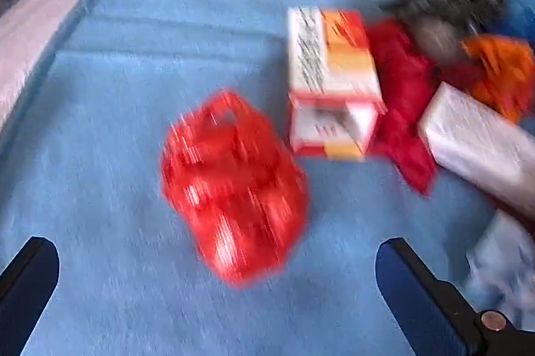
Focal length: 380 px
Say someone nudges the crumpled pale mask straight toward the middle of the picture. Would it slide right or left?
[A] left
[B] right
[A] left

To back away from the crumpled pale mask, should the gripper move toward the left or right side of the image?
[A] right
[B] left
[B] left

